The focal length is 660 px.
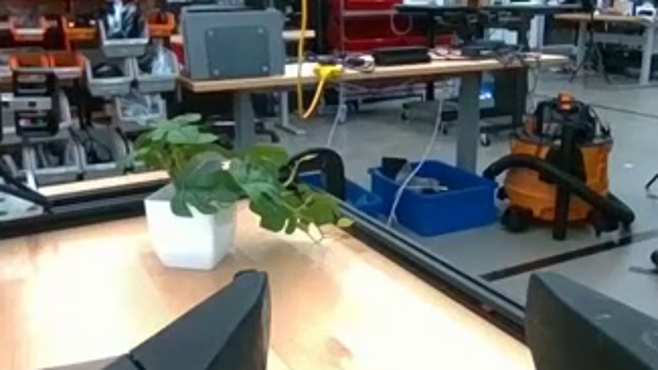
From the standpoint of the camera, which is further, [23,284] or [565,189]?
[565,189]

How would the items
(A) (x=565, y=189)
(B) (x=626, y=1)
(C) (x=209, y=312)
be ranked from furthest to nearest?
1. (B) (x=626, y=1)
2. (A) (x=565, y=189)
3. (C) (x=209, y=312)

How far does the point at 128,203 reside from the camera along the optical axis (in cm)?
73.6

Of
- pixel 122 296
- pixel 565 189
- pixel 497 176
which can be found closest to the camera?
pixel 122 296

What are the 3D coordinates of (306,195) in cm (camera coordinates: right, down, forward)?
(-2.1, 1.0, 62.9)

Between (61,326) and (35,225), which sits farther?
(35,225)

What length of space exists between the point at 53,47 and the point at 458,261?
5.448 feet

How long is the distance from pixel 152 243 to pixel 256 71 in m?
1.769

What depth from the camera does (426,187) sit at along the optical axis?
3.024 metres

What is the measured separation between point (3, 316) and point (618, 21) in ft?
17.983

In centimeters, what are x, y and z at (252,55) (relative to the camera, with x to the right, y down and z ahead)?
(-27.4, -46.2, 234.6)

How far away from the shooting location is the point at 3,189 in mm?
720

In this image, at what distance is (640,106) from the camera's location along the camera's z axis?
5.004 metres

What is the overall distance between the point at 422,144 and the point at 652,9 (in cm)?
274.3

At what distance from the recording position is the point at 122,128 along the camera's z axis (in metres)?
2.317

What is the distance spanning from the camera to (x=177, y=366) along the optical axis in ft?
0.230

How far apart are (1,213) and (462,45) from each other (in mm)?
2892

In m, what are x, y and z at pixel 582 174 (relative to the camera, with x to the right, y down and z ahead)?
(1.064, -0.042, 2.741)

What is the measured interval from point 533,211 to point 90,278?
8.209 ft

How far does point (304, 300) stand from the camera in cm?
53.3

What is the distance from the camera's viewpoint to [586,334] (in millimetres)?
85

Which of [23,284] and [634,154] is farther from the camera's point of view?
[634,154]

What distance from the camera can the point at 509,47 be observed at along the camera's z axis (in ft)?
11.107
